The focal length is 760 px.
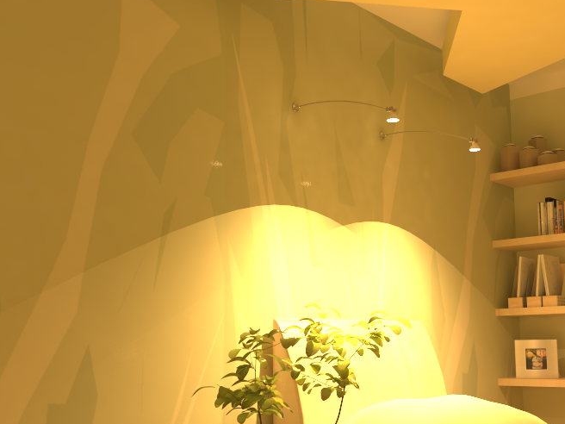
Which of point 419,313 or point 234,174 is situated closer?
point 234,174

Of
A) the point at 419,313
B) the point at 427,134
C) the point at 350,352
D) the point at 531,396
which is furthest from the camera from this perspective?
the point at 531,396

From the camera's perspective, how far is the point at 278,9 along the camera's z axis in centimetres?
330

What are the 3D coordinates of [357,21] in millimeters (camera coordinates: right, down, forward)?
(363, -911, 3702)

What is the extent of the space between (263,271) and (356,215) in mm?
668

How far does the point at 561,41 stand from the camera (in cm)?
350

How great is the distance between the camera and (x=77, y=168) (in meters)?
2.50

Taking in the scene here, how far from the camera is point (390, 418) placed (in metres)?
2.77

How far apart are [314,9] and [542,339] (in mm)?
2233

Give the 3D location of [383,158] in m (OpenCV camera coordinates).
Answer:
(0.49, -0.26, 3.72)

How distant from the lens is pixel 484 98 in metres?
4.55

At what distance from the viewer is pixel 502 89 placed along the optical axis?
4.74 metres

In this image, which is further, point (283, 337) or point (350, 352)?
point (350, 352)

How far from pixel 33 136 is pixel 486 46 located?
2138mm

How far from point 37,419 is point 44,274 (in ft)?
1.41

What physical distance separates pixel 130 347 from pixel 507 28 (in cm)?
211

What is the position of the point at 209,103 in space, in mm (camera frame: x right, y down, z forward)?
(-273, -407, 2941)

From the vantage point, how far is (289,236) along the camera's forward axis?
317 centimetres

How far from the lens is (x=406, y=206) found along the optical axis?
12.5 ft

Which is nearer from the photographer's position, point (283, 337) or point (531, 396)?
point (283, 337)

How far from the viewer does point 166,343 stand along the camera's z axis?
2.65 meters

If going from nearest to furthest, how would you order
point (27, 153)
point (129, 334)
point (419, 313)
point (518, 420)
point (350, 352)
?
point (27, 153) → point (129, 334) → point (518, 420) → point (350, 352) → point (419, 313)

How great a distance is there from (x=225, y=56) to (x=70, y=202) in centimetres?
93
